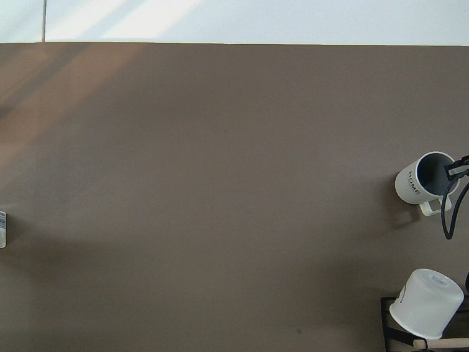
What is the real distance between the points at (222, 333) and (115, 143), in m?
0.44
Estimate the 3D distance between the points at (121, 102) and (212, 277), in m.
0.41
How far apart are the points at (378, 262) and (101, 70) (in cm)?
69.1
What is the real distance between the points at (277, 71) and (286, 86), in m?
0.04
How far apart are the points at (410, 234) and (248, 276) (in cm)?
33.7
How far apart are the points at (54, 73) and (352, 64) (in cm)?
62.2
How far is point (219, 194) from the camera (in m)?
0.86
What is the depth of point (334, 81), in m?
0.89
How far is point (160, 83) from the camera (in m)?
0.89
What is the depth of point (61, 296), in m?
0.84
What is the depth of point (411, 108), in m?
0.88
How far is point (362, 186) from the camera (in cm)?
86.6
